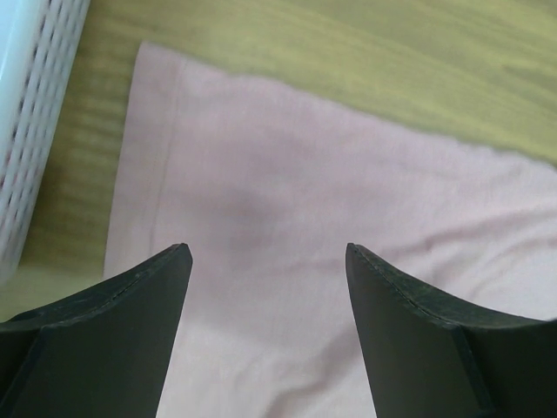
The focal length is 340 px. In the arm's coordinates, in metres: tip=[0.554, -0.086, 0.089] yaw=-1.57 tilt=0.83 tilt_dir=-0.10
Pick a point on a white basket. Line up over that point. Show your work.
White basket: at (39, 30)
Where the gripper would land: (260, 233)
Offset right in the picture ~ -0.090 m
Offset up in the picture ~ 0.091 m
Picture right, in the arm's axes = (cos(yaw), sin(yaw)) = (cos(-1.57), sin(-1.57)) = (0.001, -1.000)
Picture up, in the arm's axes = (-sin(yaw), cos(yaw)) = (1.000, 0.001)
Move = offset right * picture right + offset up * picture up = -0.090 * (0.001, -1.000) + 0.091 * (1.000, 0.001) = (0.091, 0.090) m
Target = tip + move = (0.554, -0.086) + (0.091, 0.090) = (0.645, 0.004) m
Length of the move = sqrt(0.091**2 + 0.090**2) = 0.128 m
Lined up already (within 0.02 m)? 0.128 >= 0.02, so no
